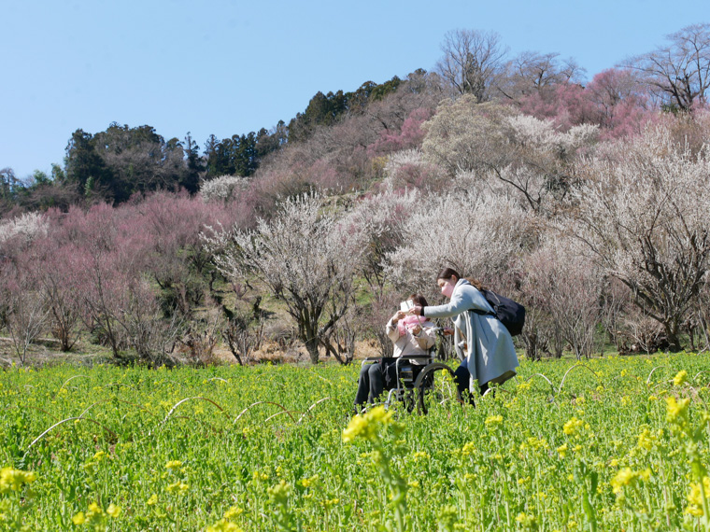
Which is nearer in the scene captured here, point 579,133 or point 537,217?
point 537,217

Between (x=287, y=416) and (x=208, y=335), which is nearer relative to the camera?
(x=287, y=416)

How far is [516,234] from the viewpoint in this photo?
75.4 ft

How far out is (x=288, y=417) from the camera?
6145 millimetres

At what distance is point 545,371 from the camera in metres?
9.91

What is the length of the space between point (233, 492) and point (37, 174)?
1859 inches

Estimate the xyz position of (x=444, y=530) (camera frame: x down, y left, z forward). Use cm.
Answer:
(97, -33, 206)

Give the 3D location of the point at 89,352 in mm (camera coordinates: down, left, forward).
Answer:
(3007, 9249, 19562)

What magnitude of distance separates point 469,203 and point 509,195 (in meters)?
3.59

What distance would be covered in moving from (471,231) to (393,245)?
6.92m

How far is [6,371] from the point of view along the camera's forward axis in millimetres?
13273

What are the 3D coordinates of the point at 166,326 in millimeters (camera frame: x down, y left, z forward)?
(1926, 6017, 17969)

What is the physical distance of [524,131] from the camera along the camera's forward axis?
3394 centimetres

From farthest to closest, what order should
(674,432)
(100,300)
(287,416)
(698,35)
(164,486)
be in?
(698,35) > (100,300) > (287,416) > (164,486) > (674,432)

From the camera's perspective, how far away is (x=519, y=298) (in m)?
18.3

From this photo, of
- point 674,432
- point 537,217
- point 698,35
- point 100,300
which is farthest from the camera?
point 698,35

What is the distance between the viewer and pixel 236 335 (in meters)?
18.5

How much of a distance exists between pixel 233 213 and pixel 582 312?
2332 centimetres

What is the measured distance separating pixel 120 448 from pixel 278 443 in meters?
1.22

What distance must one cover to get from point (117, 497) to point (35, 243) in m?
32.1

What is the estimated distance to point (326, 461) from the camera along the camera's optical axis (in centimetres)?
370

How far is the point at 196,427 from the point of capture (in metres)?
5.33

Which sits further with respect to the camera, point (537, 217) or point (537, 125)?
point (537, 125)
